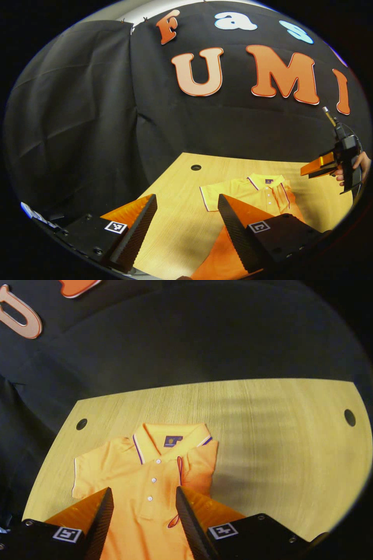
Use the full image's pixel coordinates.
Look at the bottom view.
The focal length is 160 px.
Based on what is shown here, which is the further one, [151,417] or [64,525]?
[151,417]

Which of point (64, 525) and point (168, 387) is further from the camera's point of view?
point (168, 387)

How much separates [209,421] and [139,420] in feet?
0.584

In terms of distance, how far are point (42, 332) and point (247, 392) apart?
1.929ft

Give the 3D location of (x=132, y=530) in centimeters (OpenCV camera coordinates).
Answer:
(-7.4, 21.9, 20.6)

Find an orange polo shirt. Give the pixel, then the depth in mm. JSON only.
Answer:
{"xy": [143, 478], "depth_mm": 273}

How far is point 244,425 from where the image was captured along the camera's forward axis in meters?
0.308

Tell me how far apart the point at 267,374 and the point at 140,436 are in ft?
1.176

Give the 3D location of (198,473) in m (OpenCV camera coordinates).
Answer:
(0.023, 0.098, 0.252)

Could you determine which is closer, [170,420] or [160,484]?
[160,484]

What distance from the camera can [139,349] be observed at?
13.62 inches

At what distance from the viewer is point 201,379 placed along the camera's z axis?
419 millimetres

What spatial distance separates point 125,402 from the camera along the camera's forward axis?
46.2cm

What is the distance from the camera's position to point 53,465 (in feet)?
1.194

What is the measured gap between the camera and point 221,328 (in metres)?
0.268

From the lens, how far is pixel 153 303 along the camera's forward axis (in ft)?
0.741

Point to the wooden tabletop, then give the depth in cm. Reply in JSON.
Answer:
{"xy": [268, 438], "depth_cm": 27.6}

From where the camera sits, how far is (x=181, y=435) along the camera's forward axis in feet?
1.043

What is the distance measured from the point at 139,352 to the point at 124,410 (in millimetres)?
194
